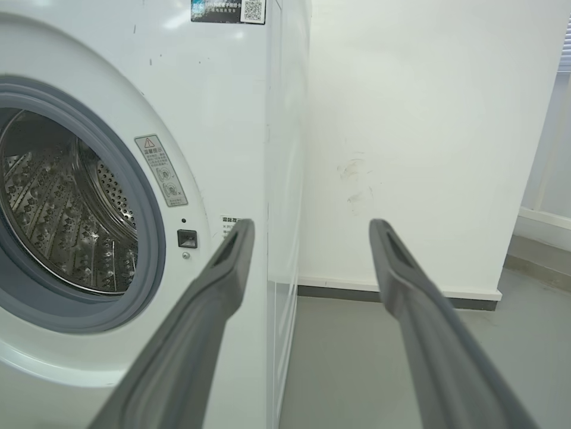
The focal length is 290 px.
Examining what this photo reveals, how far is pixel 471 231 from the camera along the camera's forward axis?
90.8cm

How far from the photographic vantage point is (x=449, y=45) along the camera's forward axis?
768mm

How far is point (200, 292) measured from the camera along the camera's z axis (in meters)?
0.082

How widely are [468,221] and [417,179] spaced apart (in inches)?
8.70

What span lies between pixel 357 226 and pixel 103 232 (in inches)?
28.57

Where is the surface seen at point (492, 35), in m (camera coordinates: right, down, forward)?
(0.569, -0.494, 0.739)

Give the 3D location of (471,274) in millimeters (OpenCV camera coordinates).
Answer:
(638, 208, 950)

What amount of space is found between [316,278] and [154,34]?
91.7cm

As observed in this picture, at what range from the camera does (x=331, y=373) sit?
29.63 inches

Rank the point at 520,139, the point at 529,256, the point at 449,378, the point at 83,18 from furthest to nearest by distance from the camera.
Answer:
the point at 529,256
the point at 520,139
the point at 83,18
the point at 449,378

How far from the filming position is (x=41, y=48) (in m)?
0.310

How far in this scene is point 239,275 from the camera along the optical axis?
0.092m

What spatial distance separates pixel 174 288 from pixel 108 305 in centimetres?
12.4

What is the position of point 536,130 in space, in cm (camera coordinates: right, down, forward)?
(73.7, -24.7, 78.4)

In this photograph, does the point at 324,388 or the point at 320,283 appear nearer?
the point at 324,388

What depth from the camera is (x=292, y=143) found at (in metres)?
0.493

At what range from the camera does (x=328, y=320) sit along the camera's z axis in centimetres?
95.0

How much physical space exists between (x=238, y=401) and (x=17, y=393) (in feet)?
1.252

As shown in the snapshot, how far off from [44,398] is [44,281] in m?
0.188

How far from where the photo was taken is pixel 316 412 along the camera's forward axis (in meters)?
0.652

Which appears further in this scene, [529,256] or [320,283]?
[529,256]

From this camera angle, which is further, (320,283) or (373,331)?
(320,283)

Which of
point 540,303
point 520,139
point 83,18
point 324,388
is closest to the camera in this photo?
point 83,18
